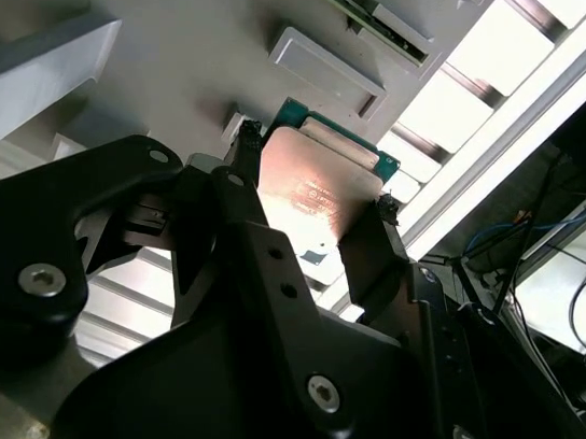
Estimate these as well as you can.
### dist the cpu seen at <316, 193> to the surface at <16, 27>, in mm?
approx. 171 millimeters

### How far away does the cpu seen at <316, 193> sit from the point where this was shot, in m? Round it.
approx. 0.15 meters

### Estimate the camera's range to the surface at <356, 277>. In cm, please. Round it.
approx. 14 centimeters

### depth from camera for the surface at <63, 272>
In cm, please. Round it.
approx. 7 centimeters

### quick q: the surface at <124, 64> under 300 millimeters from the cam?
yes

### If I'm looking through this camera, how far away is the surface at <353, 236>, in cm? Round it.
approx. 15 centimeters

